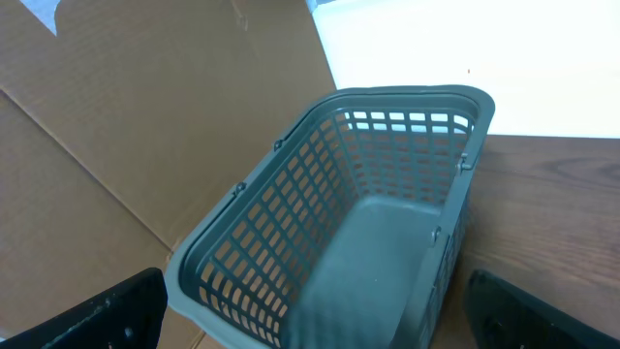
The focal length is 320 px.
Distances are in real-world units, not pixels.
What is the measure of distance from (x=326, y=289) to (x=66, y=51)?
532 millimetres

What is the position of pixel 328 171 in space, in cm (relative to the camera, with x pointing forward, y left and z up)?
(61.3, -3.3, 0.7)

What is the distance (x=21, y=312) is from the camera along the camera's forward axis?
38.9cm

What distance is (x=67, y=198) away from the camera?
41.0cm

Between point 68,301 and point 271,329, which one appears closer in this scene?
point 68,301

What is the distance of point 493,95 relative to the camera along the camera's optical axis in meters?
0.693

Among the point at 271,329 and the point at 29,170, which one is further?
the point at 271,329

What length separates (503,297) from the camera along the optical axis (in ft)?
0.245

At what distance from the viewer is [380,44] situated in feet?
2.447

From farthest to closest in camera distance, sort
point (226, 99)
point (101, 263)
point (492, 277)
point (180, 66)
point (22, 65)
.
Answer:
1. point (226, 99)
2. point (180, 66)
3. point (101, 263)
4. point (22, 65)
5. point (492, 277)

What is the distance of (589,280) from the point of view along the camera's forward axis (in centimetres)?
46.1

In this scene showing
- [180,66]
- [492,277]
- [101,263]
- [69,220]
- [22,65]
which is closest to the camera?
[492,277]

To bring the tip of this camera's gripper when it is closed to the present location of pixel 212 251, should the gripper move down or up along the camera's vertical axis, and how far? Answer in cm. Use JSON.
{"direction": "down", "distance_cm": 6.7}

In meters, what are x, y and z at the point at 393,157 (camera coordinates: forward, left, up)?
(0.599, -0.155, 0.033)

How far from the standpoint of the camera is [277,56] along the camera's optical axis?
2.238 ft

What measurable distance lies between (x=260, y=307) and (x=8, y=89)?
0.428 meters

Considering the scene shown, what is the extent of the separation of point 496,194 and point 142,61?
67.3cm

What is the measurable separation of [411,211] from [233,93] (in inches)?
16.75

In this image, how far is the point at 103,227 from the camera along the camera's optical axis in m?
0.448

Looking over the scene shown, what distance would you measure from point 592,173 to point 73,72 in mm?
863

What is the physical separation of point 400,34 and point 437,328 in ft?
1.958

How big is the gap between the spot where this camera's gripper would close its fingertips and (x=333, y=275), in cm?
53.0

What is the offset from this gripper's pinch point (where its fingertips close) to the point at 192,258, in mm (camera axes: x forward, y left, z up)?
(296, 148, -70)

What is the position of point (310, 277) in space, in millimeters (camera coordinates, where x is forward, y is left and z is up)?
(599, 3, -196)

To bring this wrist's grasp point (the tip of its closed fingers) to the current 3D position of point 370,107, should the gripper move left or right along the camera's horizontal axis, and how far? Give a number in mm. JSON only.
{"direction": "right", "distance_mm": 102}

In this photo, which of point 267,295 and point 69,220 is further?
point 267,295

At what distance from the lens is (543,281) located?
1.576 ft
